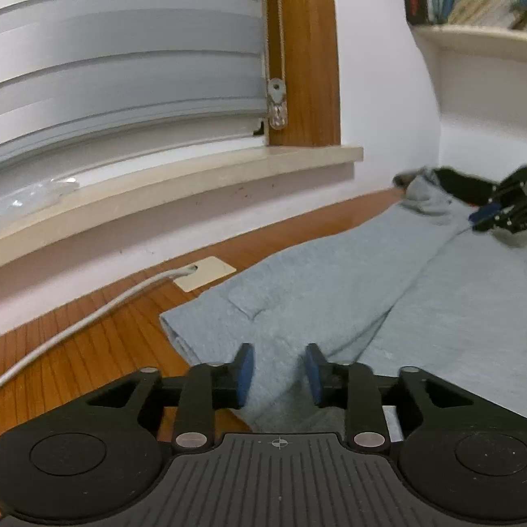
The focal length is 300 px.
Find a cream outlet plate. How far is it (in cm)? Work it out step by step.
Location: (204, 274)
Endpoints: (174, 284), (227, 263)
Span in the image = sqrt((227 - 174)**2 + (284 - 263)**2) = 57 px
Actual span ~ 6.9 cm
Distance from the camera = focal length * actual span / span in the image = 300 * 6.9 / 57 = 36.3 cm
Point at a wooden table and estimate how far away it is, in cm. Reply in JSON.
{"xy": [71, 365], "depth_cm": 21.0}
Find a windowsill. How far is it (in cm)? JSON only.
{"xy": [152, 195], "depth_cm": 29.8}
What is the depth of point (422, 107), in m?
0.703
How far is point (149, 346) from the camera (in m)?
0.236
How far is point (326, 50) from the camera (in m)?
0.407
